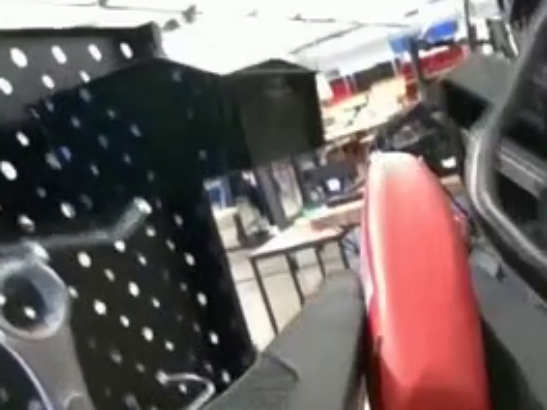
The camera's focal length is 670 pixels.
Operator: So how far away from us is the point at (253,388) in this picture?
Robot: about 7 centimeters
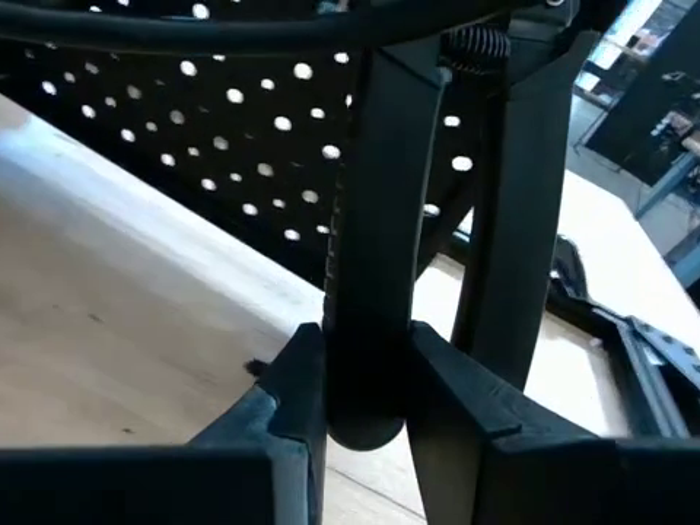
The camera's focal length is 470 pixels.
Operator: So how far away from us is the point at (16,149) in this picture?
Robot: about 25 centimeters
